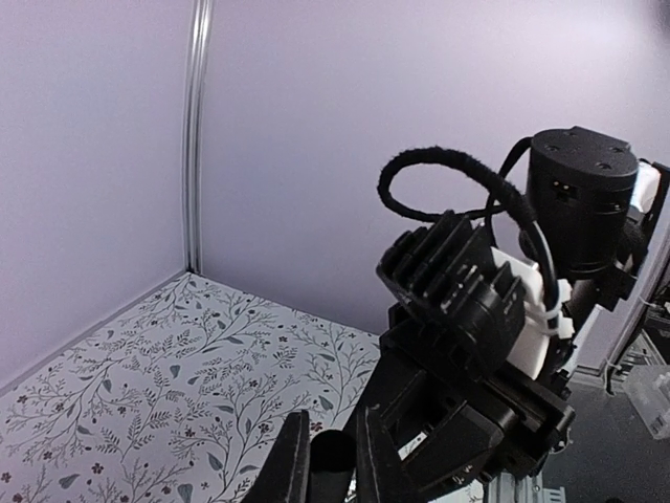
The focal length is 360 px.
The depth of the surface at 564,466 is 40 centimeters.
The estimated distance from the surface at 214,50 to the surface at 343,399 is 73 centimeters.
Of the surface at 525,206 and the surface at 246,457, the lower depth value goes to the surface at 525,206.
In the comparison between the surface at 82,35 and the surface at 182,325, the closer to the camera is the surface at 82,35.
